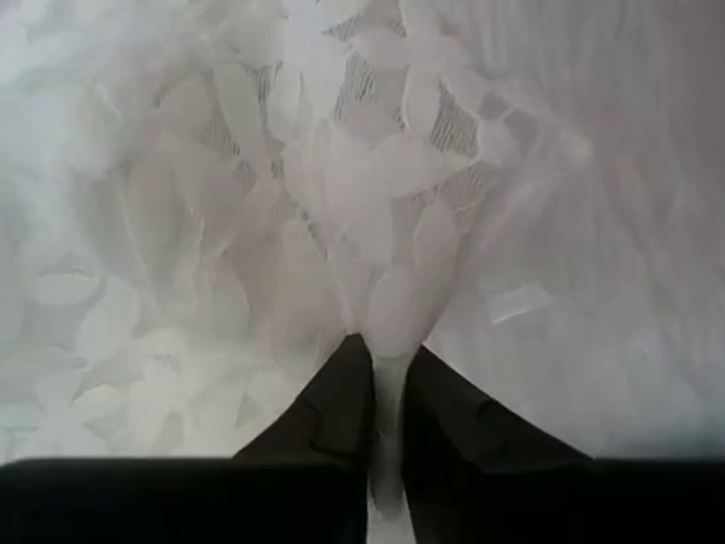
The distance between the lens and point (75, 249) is 13.9 cm.
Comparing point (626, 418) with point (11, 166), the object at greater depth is point (626, 418).
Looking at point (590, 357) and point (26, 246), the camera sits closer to point (26, 246).
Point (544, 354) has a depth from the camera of 16.5 cm.
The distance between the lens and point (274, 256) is 14.5 cm.
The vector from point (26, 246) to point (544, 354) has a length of 16.3 cm.
